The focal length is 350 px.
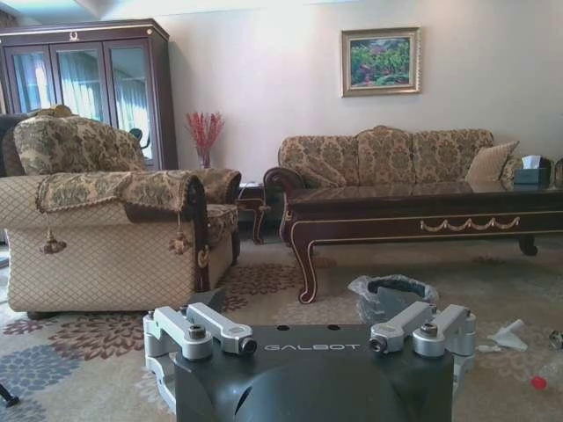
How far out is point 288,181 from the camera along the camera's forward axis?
2.808 m

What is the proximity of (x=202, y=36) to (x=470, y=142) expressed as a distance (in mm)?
2868

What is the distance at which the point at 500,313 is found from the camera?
4.842ft

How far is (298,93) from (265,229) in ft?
4.751

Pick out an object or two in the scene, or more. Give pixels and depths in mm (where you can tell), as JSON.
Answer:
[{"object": "table", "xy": [422, 220], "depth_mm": 1606}, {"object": "bin", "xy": [393, 294]}, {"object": "paper scrap", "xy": [510, 336], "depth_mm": 1223}]

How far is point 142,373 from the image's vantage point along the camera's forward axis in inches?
45.26

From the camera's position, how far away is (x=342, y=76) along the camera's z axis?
11.623 ft

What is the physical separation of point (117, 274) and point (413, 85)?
10.764 ft

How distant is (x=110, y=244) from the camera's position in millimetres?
1516

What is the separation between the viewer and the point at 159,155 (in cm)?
334.3

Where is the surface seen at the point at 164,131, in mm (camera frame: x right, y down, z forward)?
(-1173, -840, 3416)

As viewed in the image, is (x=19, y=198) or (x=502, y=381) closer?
(x=502, y=381)

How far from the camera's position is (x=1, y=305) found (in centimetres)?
180.7

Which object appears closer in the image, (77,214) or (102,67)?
(77,214)

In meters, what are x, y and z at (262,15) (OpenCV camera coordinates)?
(-0.207, -2.051, 3.508)

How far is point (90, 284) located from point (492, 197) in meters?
1.848

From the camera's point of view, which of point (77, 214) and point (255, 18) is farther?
point (255, 18)

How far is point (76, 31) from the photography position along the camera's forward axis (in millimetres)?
3185
